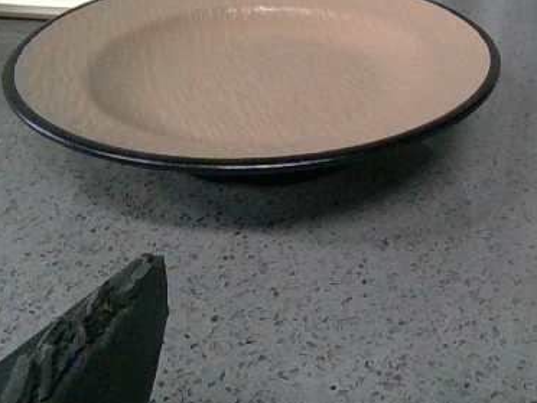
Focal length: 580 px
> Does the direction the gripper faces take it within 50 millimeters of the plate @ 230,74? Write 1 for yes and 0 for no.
0
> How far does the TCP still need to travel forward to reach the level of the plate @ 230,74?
Roughly 208 millimeters
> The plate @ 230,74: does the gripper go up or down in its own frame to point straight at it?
Down
